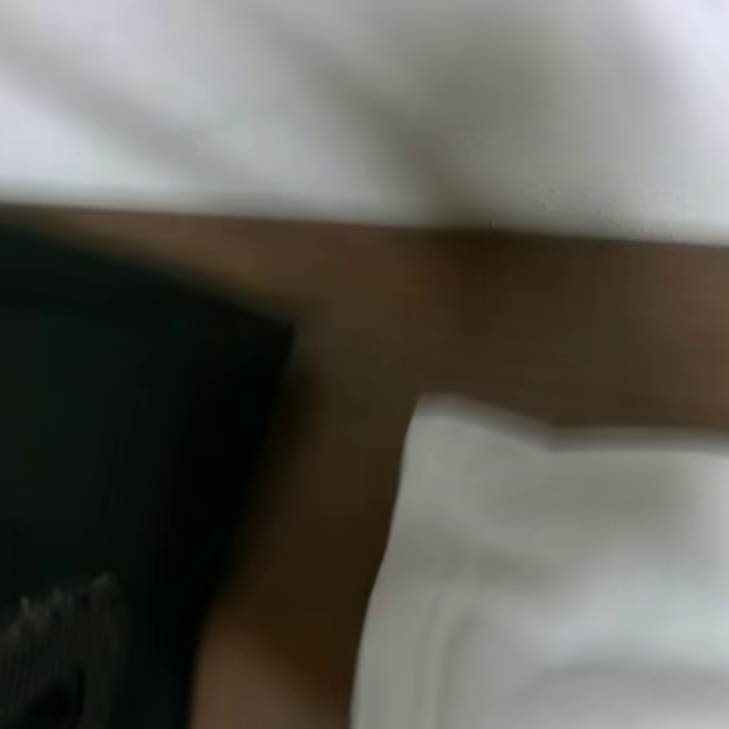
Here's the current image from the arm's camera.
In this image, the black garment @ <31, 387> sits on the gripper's left.
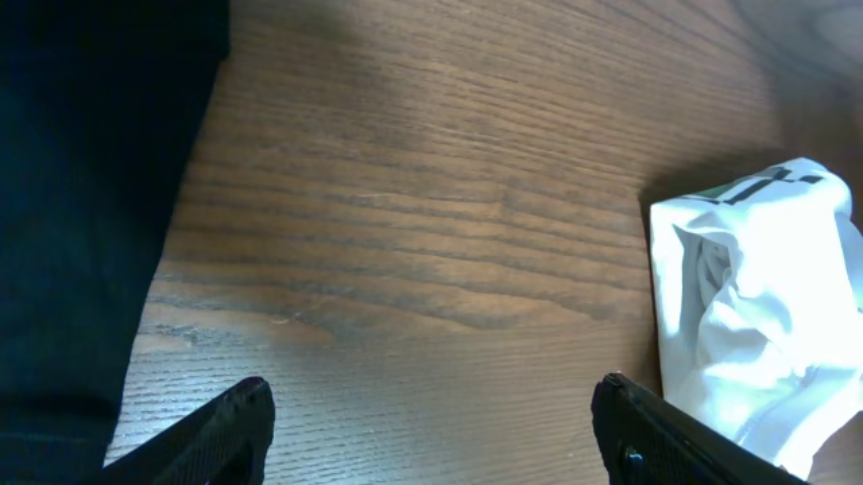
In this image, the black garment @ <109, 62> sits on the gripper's left.
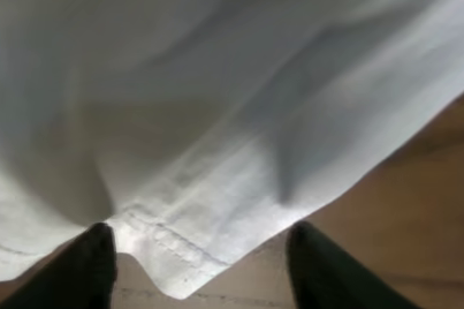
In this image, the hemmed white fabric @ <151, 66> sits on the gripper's left.
